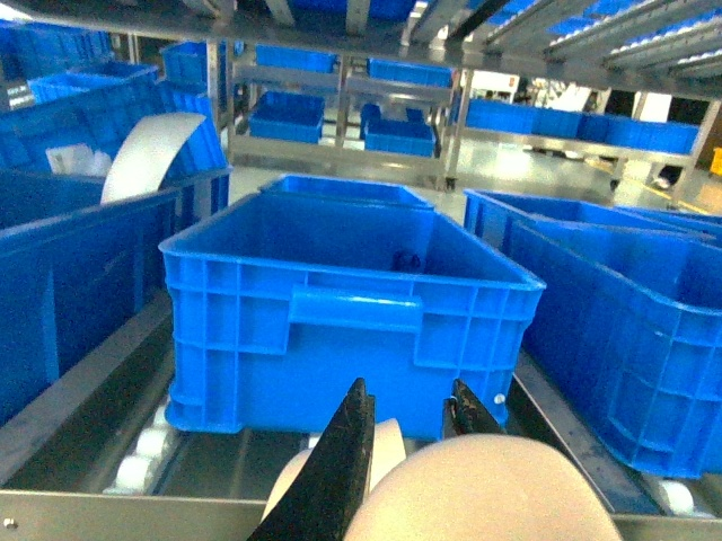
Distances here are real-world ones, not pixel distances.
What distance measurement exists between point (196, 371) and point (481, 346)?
0.239m

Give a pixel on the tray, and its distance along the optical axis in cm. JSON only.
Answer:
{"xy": [339, 378], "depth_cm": 39.1}

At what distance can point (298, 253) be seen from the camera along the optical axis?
30.81 inches

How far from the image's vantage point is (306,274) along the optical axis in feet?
1.143

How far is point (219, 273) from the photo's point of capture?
1.149 ft

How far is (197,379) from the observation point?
1.252 ft

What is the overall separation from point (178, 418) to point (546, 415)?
1.129 feet

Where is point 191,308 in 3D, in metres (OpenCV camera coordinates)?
(-0.143, 0.020, 0.361)

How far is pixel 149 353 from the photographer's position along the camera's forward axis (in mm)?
517

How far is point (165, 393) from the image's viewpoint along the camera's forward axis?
0.495 metres

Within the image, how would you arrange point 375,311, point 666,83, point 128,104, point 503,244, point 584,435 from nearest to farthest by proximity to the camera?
point 375,311
point 584,435
point 128,104
point 503,244
point 666,83

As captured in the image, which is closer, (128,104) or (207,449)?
(207,449)

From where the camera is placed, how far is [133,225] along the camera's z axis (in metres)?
0.569

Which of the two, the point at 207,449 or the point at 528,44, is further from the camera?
the point at 528,44

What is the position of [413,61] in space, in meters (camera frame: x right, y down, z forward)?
(0.093, -0.493, 1.002)

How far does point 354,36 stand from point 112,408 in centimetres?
89.0

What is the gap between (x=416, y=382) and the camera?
1.296ft

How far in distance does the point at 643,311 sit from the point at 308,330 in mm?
293
